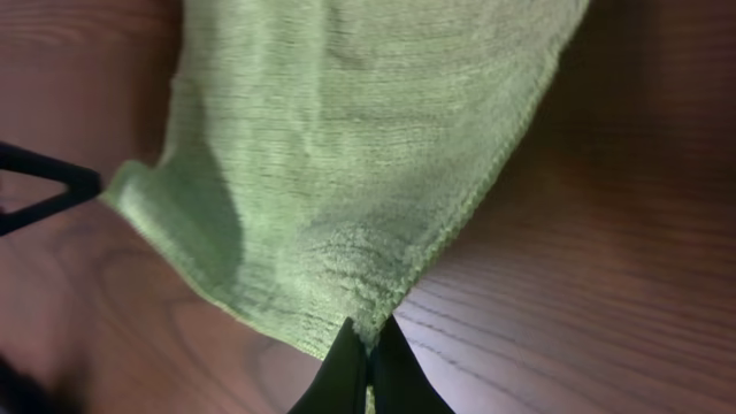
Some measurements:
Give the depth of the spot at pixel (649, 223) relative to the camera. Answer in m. ~0.142 m
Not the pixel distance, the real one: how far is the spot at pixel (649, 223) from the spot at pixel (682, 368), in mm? ~54 mm
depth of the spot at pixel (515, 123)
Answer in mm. ~158 mm
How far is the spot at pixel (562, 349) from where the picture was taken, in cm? ~15.6 cm
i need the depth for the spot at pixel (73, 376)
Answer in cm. ~36.0 cm
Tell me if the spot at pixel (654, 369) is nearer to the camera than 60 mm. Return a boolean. False
